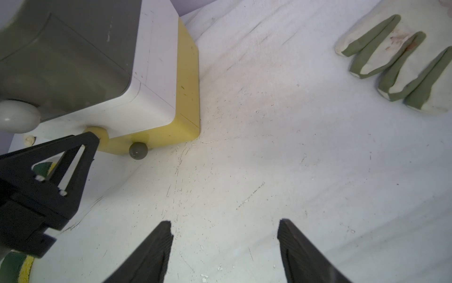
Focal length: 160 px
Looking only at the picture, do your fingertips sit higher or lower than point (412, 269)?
higher

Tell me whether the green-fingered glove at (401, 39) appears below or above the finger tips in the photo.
above

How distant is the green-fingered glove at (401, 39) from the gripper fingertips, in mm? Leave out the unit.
311

